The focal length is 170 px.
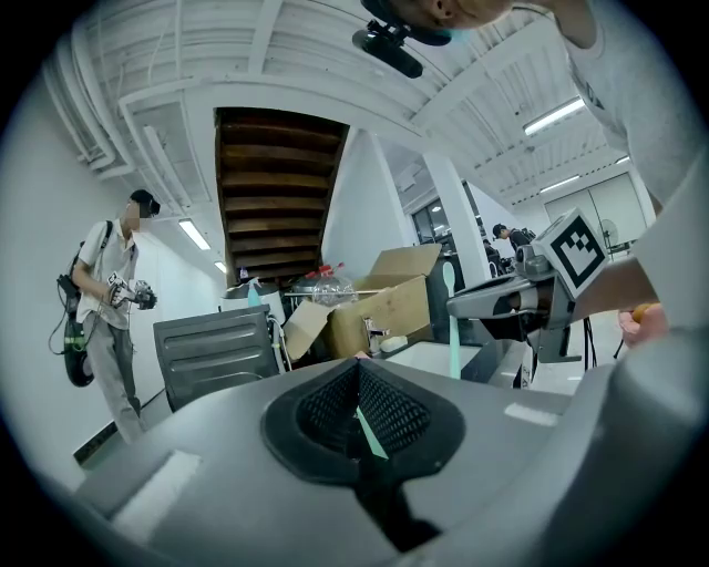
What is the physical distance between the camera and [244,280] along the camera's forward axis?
128.0 cm

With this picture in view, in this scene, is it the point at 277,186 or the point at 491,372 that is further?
the point at 277,186

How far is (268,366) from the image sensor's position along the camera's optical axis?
0.597 metres

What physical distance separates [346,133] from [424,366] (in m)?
1.948

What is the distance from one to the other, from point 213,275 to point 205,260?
0.386m

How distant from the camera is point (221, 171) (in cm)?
110.6

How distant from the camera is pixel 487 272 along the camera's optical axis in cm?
146.1

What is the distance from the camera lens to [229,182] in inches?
47.35

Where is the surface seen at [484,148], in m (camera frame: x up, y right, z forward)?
(2.076, 2.013, 1.827)

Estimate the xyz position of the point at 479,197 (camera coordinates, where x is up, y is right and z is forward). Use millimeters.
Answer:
(2905, 4281, 4729)

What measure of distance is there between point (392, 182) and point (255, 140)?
1.303 m

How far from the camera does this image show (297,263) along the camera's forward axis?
2.331 meters

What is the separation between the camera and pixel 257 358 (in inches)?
22.90

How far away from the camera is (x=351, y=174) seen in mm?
1605

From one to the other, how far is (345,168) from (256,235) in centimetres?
130.2

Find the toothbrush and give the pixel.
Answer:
(452,322)

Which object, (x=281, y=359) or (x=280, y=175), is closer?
(x=281, y=359)
